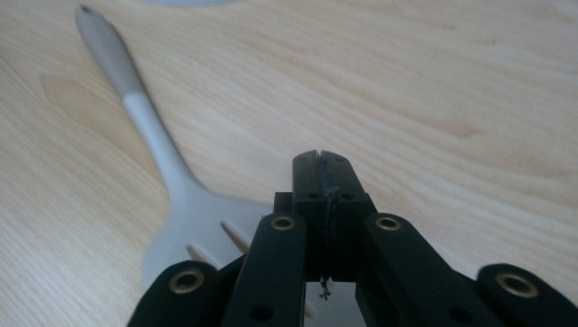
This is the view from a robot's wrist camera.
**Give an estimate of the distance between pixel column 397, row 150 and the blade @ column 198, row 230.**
12 centimeters

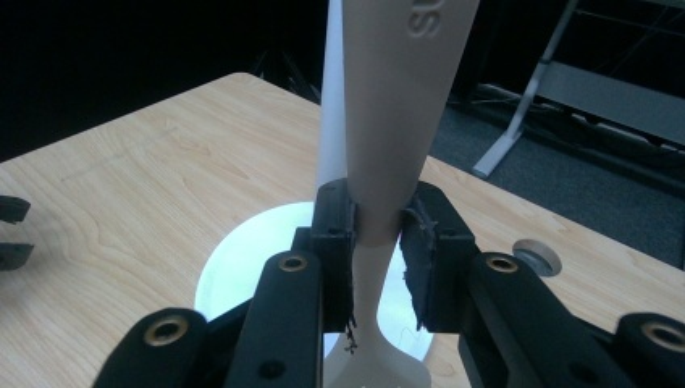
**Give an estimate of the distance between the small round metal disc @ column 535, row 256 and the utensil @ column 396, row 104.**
37 centimeters

